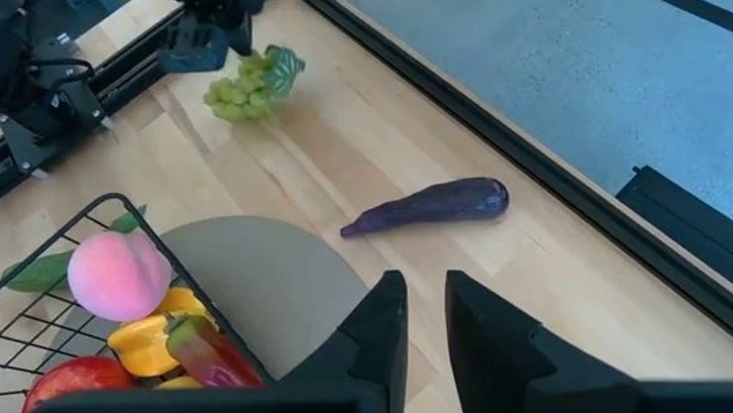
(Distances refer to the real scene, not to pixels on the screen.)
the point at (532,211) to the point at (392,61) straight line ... 24.8 cm
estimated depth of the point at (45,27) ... 198.8 cm
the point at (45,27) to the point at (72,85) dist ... 186.3 cm
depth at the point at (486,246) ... 41.1 cm
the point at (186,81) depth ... 60.4 cm
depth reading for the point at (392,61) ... 52.6 cm
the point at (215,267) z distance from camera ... 46.8 cm
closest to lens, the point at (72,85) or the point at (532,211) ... the point at (532,211)
